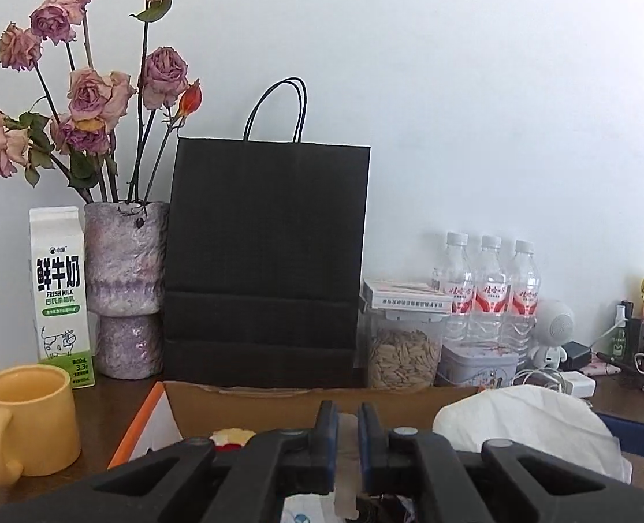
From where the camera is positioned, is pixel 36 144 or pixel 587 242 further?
pixel 587 242

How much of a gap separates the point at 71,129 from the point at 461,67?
1.928ft

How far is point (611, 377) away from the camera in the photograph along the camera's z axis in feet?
2.117

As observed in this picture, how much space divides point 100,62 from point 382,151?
0.487 meters

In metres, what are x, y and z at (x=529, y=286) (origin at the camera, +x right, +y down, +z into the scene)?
(0.340, 0.036, 0.649)

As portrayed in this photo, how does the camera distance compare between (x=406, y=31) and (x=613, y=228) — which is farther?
(x=613, y=228)

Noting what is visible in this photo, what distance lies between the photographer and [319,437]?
0.323 feet

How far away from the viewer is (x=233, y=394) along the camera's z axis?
387mm

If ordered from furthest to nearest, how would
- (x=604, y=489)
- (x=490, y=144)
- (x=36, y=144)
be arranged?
(x=490, y=144) → (x=36, y=144) → (x=604, y=489)

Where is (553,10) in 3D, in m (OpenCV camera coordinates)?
(0.438, -0.510, 0.652)

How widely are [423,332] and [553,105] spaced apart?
491 millimetres

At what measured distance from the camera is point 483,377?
55.8 cm

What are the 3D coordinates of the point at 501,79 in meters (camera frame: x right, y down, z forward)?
(0.304, -0.323, 0.657)

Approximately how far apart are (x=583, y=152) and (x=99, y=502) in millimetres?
854

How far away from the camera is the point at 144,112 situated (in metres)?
0.507

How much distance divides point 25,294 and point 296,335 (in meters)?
0.483

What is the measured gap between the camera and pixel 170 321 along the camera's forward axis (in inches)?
21.24

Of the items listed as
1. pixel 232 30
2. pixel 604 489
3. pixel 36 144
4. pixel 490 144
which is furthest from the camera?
pixel 490 144

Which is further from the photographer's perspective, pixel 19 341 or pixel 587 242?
pixel 587 242

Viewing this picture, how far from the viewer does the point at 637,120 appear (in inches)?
27.19

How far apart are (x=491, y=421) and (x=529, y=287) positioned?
53.4cm

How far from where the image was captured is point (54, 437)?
0.306 m

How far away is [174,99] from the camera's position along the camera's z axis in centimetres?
45.9
